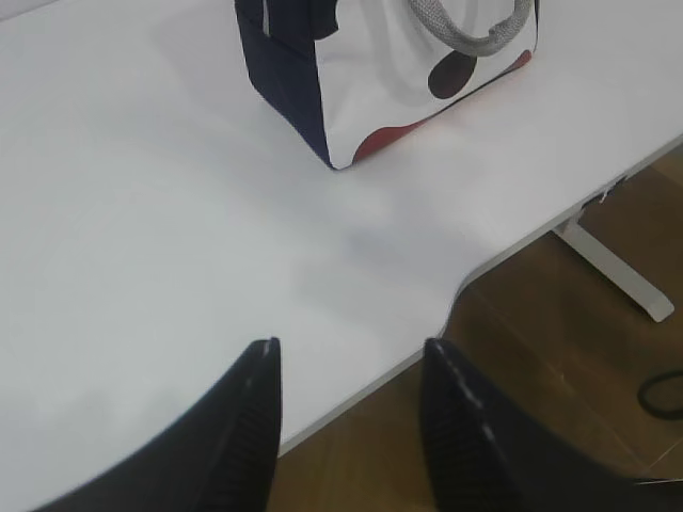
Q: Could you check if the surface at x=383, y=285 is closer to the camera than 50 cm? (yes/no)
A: yes
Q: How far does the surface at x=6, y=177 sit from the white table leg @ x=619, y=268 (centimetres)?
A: 105.2 cm
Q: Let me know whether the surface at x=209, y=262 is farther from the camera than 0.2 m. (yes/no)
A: yes
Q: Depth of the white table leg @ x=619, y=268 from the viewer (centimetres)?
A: 106.8 cm
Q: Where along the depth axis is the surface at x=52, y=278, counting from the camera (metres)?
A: 0.382 m
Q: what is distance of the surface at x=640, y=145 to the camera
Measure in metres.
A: 0.427 m
